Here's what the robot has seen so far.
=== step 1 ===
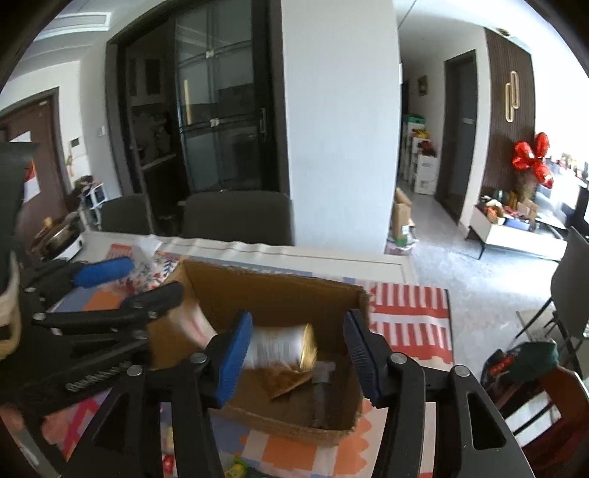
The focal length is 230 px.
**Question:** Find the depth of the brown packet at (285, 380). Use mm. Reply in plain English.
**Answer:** The z-distance from the camera to the brown packet at (285, 380) is 248 mm.

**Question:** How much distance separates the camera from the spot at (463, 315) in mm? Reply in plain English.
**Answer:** In camera coordinates, the spot at (463, 315) has a depth of 1170 mm.

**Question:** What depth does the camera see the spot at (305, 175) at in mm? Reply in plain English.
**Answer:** Measured from the camera, the spot at (305, 175) is 1205 mm away.

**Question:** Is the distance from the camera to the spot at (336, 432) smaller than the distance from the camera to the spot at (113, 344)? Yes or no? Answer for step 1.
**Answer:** No.

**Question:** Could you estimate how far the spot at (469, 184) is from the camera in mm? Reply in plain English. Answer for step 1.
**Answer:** Judging by eye, the spot at (469, 184) is 1813 mm from the camera.

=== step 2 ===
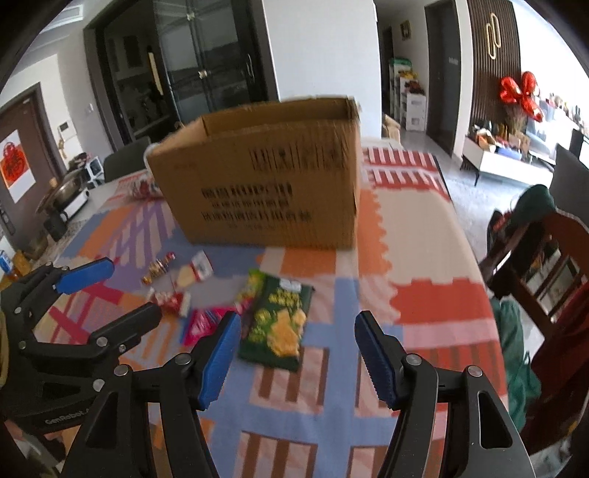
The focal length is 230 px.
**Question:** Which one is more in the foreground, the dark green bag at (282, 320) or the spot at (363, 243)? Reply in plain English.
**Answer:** Of the dark green bag at (282, 320) and the spot at (363, 243), the one in front from the camera's view is the dark green bag at (282, 320).

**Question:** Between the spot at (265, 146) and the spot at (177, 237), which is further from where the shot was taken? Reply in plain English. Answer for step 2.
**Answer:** Comparing the spot at (265, 146) and the spot at (177, 237), the more distant object is the spot at (177, 237).

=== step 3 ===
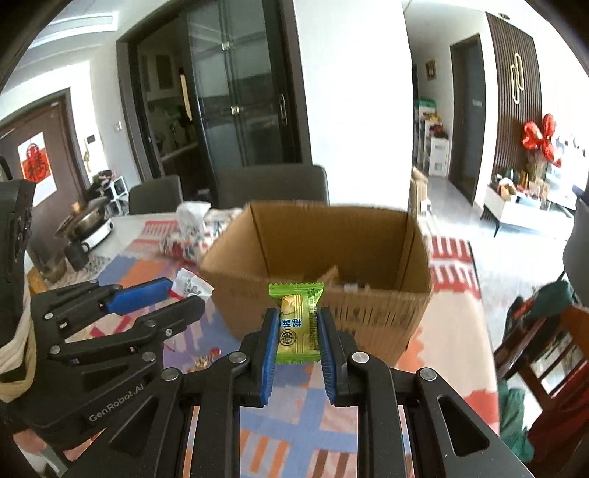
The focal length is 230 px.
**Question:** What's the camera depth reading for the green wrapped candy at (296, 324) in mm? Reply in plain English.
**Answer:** The depth of the green wrapped candy at (296, 324) is 113 mm.

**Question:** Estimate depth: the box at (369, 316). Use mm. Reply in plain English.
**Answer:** Measured from the camera, the box at (369, 316) is 185 mm away.

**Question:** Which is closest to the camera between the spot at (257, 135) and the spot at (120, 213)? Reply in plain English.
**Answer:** Comparing the spot at (257, 135) and the spot at (120, 213), the smaller distance from the camera belongs to the spot at (257, 135).

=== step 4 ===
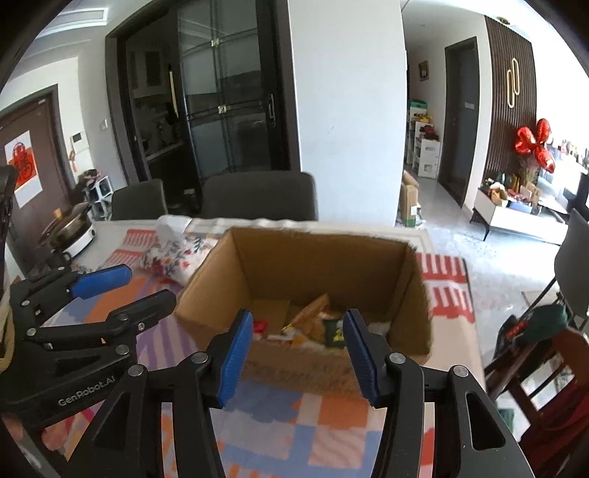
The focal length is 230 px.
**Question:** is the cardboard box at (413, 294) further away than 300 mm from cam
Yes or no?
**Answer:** No.

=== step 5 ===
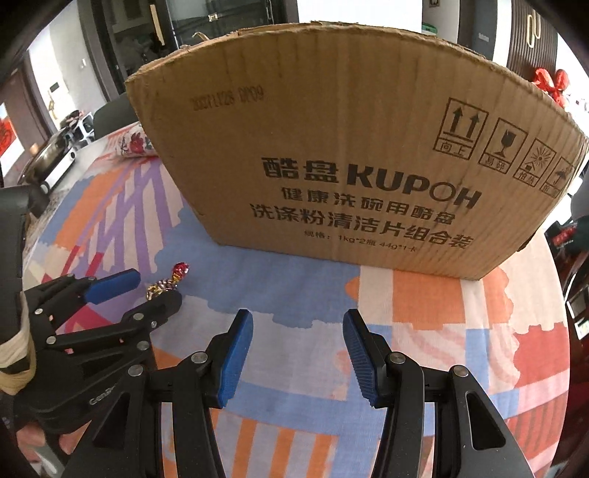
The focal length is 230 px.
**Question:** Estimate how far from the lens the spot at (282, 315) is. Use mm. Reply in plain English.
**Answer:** The camera is separated from the spot at (282, 315) by 149 mm.

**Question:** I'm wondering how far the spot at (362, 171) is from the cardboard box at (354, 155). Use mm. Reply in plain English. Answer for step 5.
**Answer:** The distance from the cardboard box at (354, 155) to the spot at (362, 171) is 9 mm.

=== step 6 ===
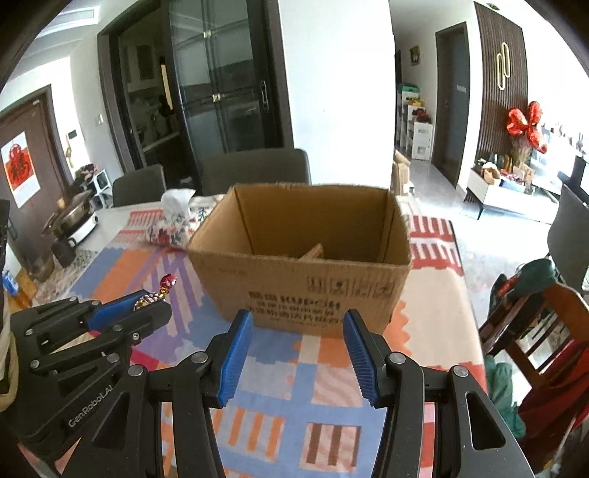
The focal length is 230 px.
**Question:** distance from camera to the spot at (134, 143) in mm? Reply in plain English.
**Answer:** Seen from the camera, the spot at (134, 143) lies at a depth of 1445 mm.

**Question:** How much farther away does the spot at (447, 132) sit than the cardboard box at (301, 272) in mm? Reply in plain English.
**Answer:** Along the optical axis, the spot at (447, 132) lies beyond the cardboard box at (301, 272) by 2060 mm.

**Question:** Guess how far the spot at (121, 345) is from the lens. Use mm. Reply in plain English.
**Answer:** The depth of the spot at (121, 345) is 80 mm.

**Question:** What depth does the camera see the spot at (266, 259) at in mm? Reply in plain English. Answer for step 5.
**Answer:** The range from the camera to the spot at (266, 259) is 173 mm.

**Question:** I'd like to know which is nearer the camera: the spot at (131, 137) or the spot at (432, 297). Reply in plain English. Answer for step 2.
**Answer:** Between the spot at (131, 137) and the spot at (432, 297), the lens is nearest to the spot at (432, 297).

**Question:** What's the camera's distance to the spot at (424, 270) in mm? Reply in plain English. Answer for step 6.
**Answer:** The camera sees the spot at (424, 270) at a depth of 358 mm.

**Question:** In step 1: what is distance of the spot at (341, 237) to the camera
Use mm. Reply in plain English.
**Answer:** The spot at (341, 237) lies at roughly 1385 mm from the camera.

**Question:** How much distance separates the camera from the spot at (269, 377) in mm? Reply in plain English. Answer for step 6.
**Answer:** Along the camera's viewing axis, the spot at (269, 377) is 253 mm out.

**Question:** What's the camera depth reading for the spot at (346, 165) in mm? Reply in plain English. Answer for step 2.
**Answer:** The camera is separated from the spot at (346, 165) by 176 mm.

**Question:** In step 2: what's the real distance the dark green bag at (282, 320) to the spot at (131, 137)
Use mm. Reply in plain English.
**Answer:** Going straight from the dark green bag at (282, 320) to the spot at (131, 137) covers 2256 mm.

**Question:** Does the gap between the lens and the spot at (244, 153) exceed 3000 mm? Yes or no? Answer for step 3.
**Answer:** No.

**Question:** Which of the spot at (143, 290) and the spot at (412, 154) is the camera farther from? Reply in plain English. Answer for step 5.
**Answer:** For the spot at (143, 290) versus the spot at (412, 154), the deeper object is the spot at (143, 290).

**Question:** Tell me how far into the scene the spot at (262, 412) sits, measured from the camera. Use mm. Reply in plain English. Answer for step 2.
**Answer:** The spot at (262, 412) is at a depth of 149 mm.

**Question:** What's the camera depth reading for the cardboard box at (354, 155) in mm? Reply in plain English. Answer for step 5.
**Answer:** The cardboard box at (354, 155) has a depth from the camera of 81 mm.

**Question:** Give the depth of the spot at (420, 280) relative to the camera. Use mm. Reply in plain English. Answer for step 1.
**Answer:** The spot at (420, 280) sits 1482 mm from the camera.

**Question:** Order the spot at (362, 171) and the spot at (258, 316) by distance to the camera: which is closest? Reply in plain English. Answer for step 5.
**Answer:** Comparing the spot at (362, 171) and the spot at (258, 316), the smaller distance from the camera belongs to the spot at (362, 171).

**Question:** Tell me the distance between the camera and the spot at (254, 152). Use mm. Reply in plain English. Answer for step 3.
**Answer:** The distance between the lens and the spot at (254, 152) is 1421 mm.

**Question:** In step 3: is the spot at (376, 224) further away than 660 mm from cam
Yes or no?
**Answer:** No.

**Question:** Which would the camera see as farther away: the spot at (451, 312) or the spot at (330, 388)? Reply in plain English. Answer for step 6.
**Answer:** Measured from the camera, the farther of the spot at (451, 312) and the spot at (330, 388) is the spot at (451, 312).

